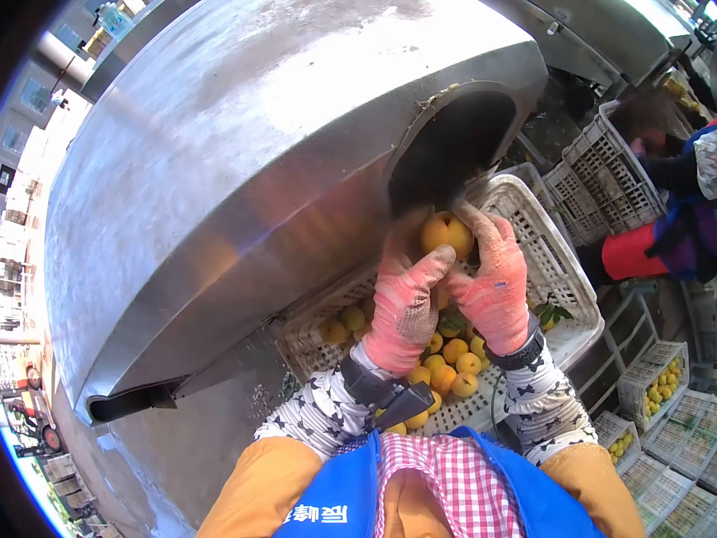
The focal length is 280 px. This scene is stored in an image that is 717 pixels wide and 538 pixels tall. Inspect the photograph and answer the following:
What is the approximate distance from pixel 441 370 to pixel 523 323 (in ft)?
1.248

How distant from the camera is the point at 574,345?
0.383 m

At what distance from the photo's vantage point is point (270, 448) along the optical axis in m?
0.234

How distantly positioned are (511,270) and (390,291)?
0.114m

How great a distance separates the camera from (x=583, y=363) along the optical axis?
1.029 m

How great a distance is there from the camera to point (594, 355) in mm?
1035

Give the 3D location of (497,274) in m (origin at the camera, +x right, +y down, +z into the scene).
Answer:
(0.125, 0.004, 0.226)

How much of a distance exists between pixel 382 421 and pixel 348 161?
0.264 metres

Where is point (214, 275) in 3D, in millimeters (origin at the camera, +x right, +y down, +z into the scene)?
(-121, 5, 207)

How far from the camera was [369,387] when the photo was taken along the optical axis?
260 mm

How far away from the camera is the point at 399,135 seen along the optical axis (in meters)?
0.188

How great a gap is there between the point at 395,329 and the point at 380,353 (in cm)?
3.0

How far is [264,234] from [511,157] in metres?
1.738

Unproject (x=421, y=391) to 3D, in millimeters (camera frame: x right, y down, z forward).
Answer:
(62, 126, 259)

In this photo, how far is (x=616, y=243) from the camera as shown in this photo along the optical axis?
0.583 metres

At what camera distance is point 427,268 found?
24.2 cm

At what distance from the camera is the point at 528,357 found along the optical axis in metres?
0.237

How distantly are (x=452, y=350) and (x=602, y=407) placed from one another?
59.27 inches
